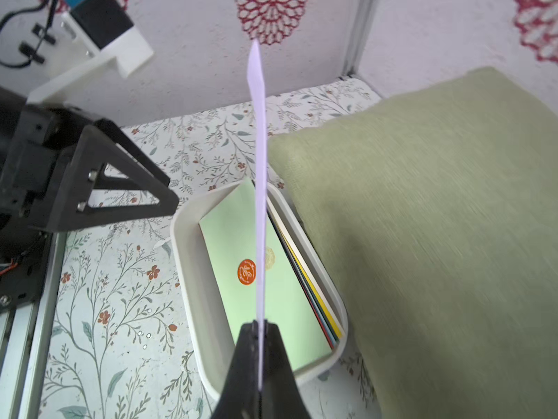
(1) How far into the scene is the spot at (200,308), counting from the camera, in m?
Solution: 0.281 metres
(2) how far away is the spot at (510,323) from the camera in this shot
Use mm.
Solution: 210 millimetres
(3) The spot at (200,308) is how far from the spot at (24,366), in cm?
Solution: 22.7 centimetres
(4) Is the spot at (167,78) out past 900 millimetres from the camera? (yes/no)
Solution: no
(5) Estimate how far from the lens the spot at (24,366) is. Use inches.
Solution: 10.4 inches
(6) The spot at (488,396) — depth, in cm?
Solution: 19.7 centimetres
